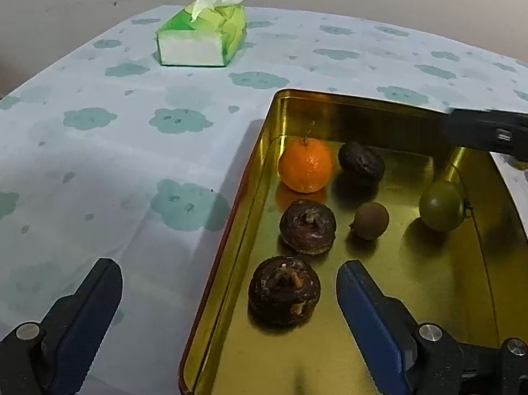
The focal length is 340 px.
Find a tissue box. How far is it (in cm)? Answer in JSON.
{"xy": [206, 41], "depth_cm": 40.5}
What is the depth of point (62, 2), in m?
1.048
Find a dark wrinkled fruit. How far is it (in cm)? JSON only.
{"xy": [306, 223], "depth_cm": 19.4}
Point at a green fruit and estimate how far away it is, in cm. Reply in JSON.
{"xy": [442, 201], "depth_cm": 19.2}
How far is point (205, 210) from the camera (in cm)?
23.6
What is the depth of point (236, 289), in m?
0.184
